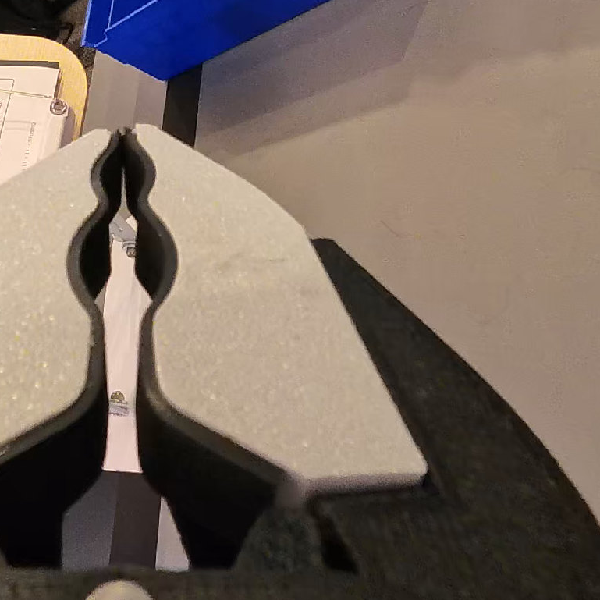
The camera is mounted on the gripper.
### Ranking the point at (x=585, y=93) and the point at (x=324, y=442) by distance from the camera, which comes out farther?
the point at (x=585, y=93)

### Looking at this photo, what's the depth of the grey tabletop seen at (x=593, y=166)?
383 mm

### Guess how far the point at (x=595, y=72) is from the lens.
393 mm

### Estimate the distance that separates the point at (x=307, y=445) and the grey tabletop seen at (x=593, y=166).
356 mm

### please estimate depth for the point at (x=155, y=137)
112 mm

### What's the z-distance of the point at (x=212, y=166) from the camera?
109 mm

